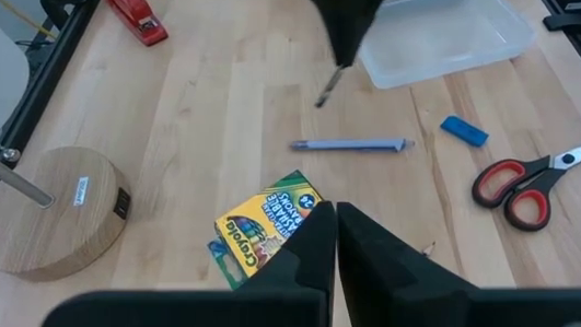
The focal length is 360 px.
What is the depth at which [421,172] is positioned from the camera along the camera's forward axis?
1.235 ft

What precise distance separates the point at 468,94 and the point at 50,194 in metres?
0.482

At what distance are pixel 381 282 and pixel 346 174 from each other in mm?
324

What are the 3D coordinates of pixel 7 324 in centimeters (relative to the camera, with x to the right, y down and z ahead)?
(-26.0, 14.8, 33.5)

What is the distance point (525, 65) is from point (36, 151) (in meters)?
0.631

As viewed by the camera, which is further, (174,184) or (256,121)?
(256,121)

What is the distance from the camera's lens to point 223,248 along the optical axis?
35.2 cm

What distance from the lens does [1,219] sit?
35.6 cm

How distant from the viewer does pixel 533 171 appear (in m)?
0.353

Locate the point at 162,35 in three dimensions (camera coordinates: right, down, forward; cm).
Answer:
(-19.4, -19.4, 54.0)

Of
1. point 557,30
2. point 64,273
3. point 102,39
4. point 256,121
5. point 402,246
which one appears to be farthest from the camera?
point 102,39

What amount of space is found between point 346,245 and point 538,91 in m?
0.454

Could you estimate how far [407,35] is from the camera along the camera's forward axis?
0.491 metres

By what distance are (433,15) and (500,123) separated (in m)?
0.205

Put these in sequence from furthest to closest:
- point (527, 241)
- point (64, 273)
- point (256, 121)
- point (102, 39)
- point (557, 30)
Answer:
point (102, 39) → point (557, 30) → point (256, 121) → point (64, 273) → point (527, 241)

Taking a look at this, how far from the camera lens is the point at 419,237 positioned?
1.109 ft

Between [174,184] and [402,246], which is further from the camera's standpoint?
[174,184]

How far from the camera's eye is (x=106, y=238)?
0.357m

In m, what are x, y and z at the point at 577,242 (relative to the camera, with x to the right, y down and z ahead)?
(0.268, 0.074, 0.319)

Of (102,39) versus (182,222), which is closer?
(182,222)

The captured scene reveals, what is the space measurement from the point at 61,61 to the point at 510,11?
637 millimetres

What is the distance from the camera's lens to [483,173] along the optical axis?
359 millimetres

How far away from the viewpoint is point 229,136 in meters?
0.429
